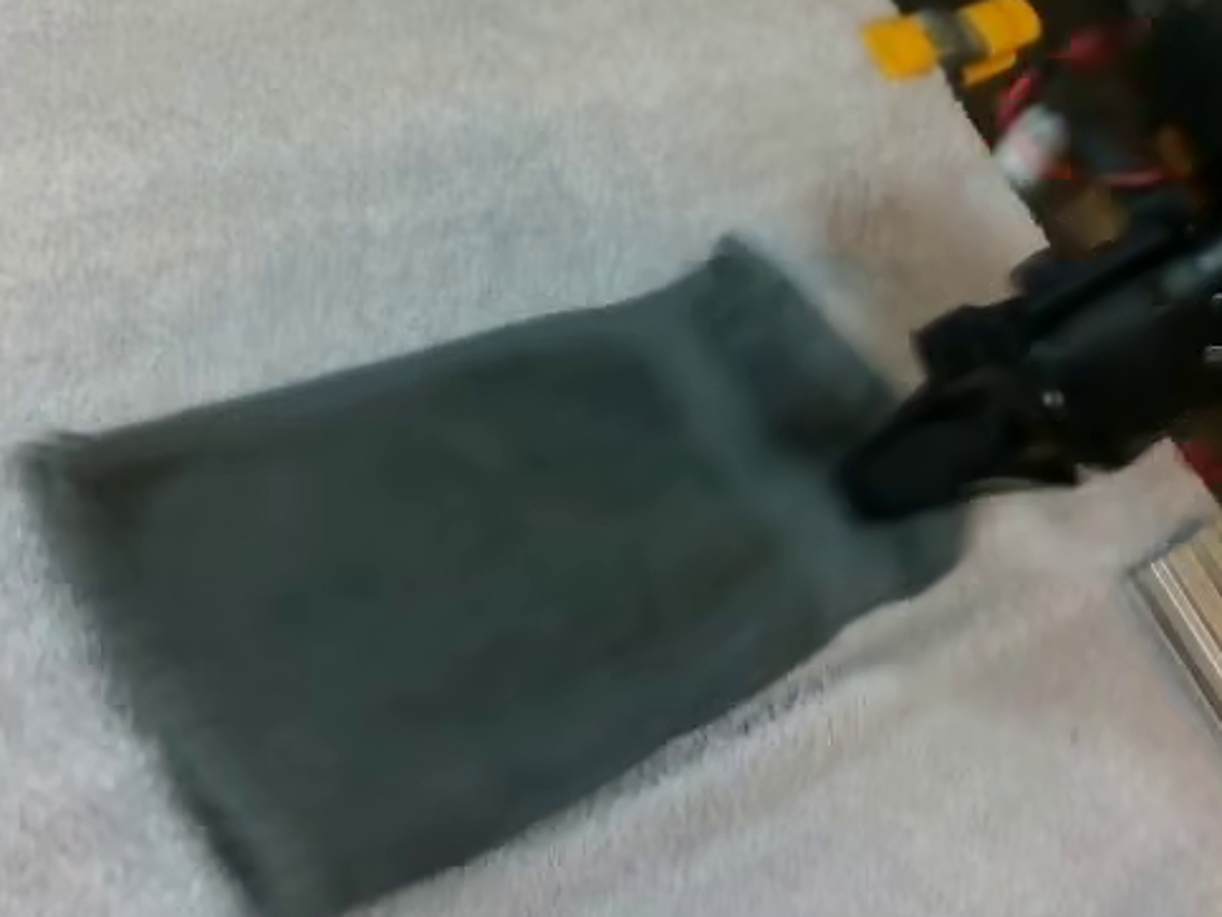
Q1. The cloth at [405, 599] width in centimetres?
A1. 14.2 cm

